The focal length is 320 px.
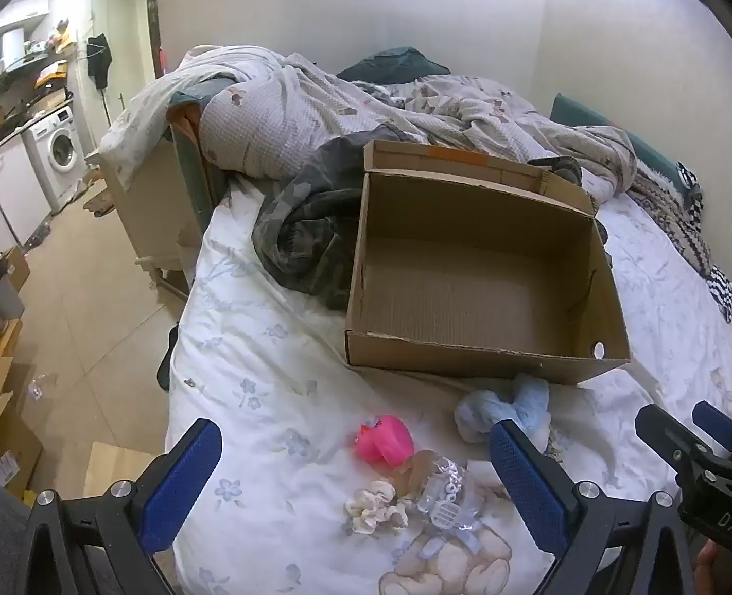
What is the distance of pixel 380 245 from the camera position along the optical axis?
1.307ft

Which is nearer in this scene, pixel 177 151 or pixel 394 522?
pixel 394 522

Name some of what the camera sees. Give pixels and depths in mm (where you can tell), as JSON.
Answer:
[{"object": "cream scrunchie", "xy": [375, 508], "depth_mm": 191}, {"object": "striped blanket", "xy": [709, 266]}, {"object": "tiled floor", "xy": [91, 307], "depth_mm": 951}, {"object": "light blue fluffy scrunchie", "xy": [508, 413]}, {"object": "washing machine", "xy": [58, 153]}, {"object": "empty open cardboard box", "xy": [483, 281], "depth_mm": 377}]

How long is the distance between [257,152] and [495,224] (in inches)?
15.55

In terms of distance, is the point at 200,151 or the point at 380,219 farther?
the point at 200,151

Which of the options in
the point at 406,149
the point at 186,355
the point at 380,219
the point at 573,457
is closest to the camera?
the point at 573,457

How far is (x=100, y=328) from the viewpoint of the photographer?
0.886m

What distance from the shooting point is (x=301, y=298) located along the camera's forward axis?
1.212 ft

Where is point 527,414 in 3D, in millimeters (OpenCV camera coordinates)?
(137, 95, 230)

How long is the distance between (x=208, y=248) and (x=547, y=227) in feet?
1.573

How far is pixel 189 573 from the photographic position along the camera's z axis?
152mm

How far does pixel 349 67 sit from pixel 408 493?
5.797 feet

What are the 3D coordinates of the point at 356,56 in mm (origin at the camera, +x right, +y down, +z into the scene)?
(-33, -1265, 1304)

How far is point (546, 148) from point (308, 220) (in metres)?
0.839

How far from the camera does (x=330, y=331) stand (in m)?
0.339

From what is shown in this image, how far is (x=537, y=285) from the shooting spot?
37.8cm

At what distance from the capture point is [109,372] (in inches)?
30.41

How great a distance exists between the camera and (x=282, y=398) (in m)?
0.279
